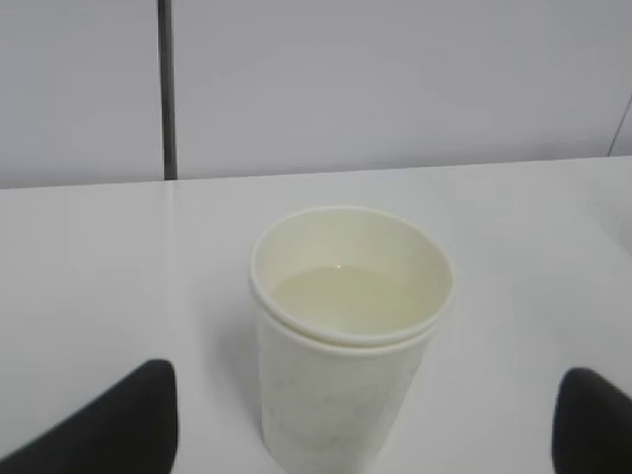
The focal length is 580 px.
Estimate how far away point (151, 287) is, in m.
0.30
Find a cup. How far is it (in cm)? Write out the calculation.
Position in the image: (352, 285)
Endpoints: (270, 451), (380, 212)
Size in pixels = √((380 − 270)² + (451 − 212)²) = 263 px
Physical size ≈ 10.0 cm
Distance from the camera = focal length × physical size ÷ size in pixels = 580 × 10.0 ÷ 263 = 22.1 cm
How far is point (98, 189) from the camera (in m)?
0.37
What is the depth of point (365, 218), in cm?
22.8
